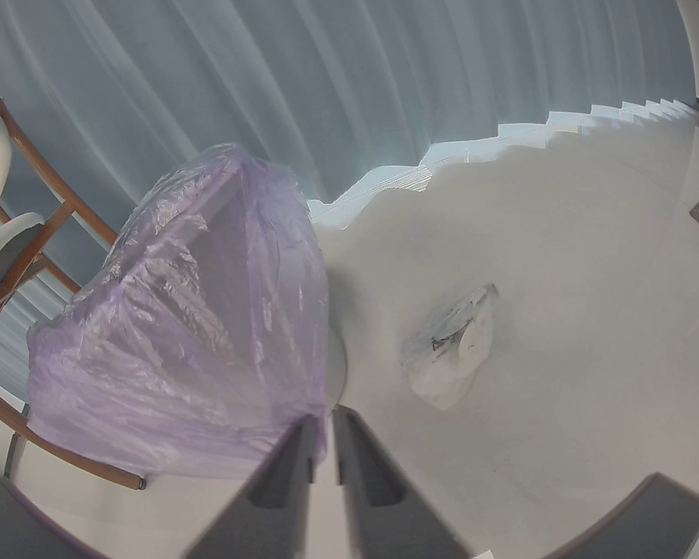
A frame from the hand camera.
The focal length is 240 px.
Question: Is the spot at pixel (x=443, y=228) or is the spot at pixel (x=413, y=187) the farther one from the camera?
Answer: That's the spot at pixel (x=413, y=187).

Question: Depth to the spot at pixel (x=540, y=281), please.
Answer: I'd estimate 9.5 inches.

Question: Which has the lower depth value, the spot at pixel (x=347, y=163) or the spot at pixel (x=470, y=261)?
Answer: It's the spot at pixel (x=470, y=261).

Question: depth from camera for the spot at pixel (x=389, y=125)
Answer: About 19.1 inches.

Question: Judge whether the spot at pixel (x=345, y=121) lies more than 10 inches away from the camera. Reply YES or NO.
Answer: YES

